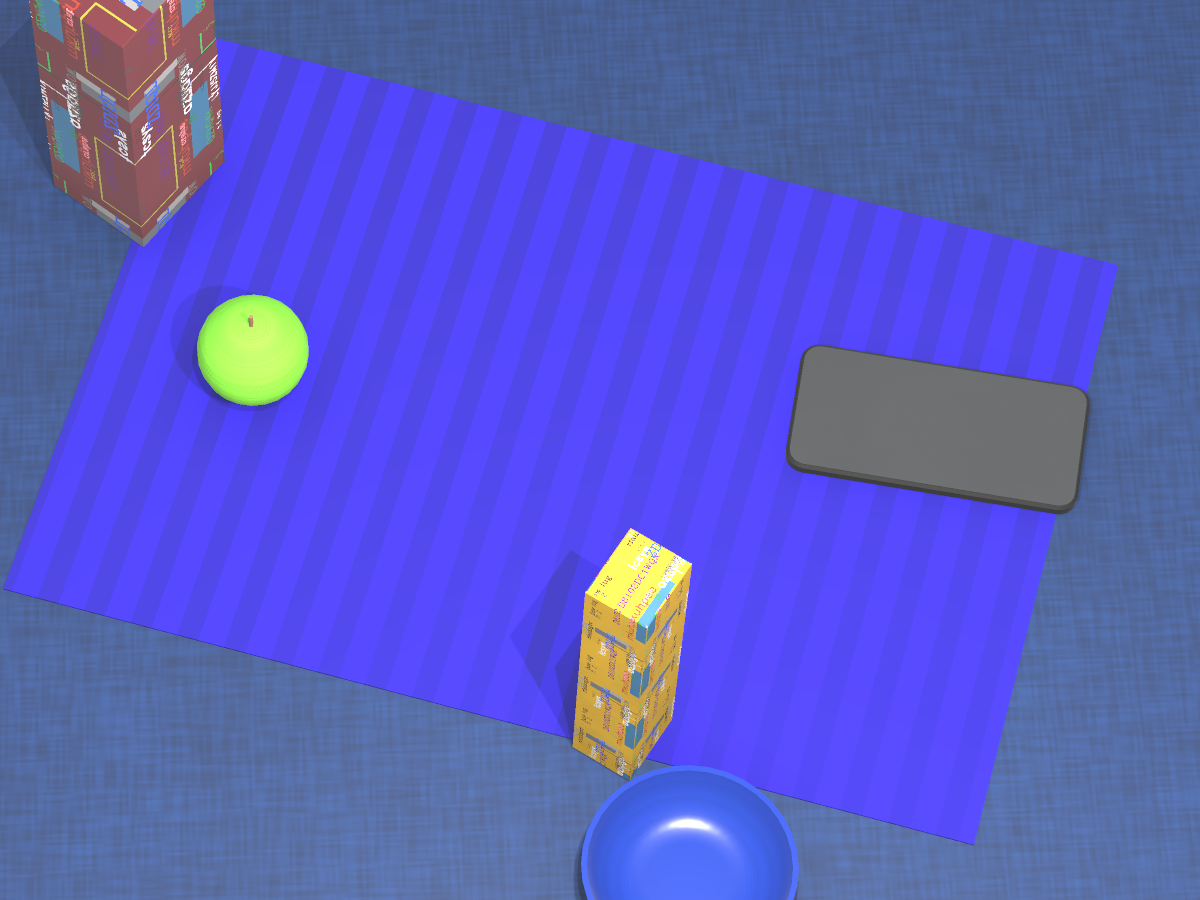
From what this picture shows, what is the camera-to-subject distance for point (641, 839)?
234.7cm

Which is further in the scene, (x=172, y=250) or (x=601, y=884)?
(x=172, y=250)

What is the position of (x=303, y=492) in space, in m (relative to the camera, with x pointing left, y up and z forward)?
(0.160, -0.023, 2.436)

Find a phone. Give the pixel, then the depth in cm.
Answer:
(938, 429), 245.9 cm

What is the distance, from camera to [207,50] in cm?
241.4

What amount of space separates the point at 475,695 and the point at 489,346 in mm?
210

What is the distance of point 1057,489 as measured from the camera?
244.5 centimetres

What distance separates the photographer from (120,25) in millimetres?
2322

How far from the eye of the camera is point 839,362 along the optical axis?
8.121 ft

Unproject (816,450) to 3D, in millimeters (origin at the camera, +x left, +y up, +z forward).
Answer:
(-118, 0, 2450)

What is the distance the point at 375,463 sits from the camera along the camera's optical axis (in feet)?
8.023

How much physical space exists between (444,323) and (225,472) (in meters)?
0.151

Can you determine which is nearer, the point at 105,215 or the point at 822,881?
the point at 822,881

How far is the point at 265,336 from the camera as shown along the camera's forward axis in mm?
2416

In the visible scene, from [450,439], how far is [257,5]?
0.987ft

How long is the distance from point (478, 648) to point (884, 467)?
9.63 inches

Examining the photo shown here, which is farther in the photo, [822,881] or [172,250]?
[172,250]

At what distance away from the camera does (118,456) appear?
8.010ft
